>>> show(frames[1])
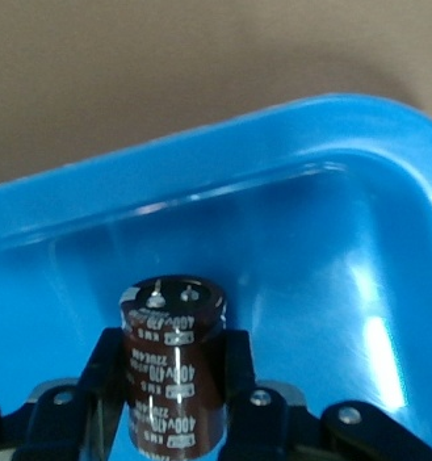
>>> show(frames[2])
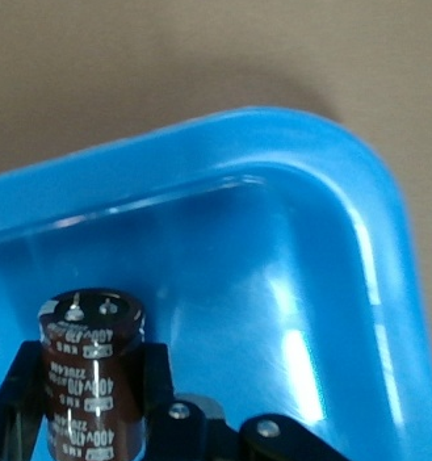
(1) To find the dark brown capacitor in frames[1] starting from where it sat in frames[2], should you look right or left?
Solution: right
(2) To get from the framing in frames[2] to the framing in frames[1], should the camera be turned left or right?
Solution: left
